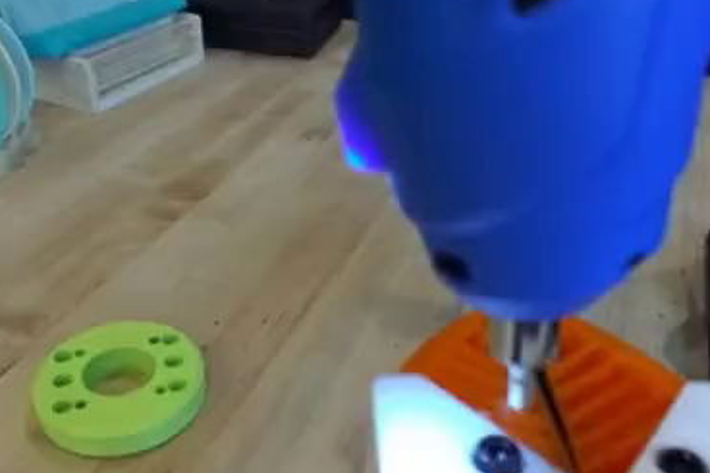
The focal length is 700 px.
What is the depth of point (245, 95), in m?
0.754
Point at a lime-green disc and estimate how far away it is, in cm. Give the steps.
Position in the image: (118, 389)
Edge pixels: (33, 389), (205, 389)
Size in pixels = 205 - 33 = 172 px
Actual size ≈ 8.9 cm
Distance from the camera = focal length × actual size / size in pixels = 700 × 8.9 / 172 = 36.2 cm
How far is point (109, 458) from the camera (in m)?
0.359
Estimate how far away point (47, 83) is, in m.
0.705
